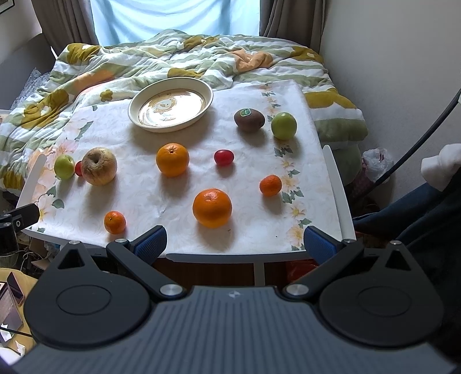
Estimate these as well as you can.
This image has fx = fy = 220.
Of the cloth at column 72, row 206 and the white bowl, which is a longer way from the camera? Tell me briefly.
The white bowl sits farther back.
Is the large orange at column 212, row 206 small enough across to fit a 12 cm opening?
yep
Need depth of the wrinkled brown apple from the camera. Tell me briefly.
Estimated at 31.8 cm.
